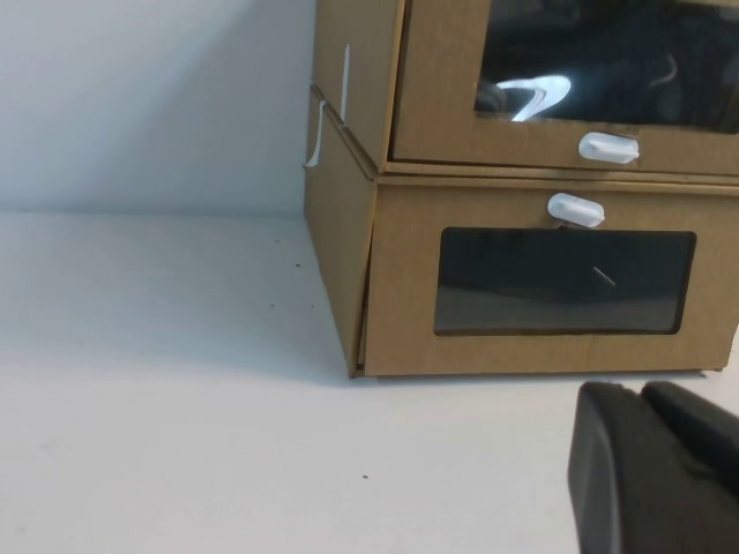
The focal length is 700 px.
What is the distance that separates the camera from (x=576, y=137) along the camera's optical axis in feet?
1.278

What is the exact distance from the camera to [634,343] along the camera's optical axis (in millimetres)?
460

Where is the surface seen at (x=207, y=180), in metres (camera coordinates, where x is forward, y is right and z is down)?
(0.652, -0.144, -0.098)

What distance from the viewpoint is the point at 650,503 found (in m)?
0.078

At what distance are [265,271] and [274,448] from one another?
22.6cm

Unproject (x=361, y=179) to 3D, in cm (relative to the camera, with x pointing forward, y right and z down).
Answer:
(41.4, 0.0, -6.3)

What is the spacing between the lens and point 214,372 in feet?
1.409

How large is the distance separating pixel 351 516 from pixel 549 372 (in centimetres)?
18.8

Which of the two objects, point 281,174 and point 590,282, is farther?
point 281,174

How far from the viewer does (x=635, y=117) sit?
15.58 inches

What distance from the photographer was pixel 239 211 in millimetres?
670

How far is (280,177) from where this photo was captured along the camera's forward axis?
2.174 feet

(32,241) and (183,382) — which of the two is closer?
(183,382)

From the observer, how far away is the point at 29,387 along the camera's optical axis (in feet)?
1.303

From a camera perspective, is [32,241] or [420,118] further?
[32,241]

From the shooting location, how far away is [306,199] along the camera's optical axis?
2.138ft

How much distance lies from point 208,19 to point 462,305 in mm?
344

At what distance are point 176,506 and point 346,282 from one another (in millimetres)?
182

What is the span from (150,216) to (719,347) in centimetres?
48.9

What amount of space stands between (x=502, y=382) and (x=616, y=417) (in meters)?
0.358

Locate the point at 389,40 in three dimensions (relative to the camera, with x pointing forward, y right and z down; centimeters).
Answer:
(36.1, 1.4, -12.6)
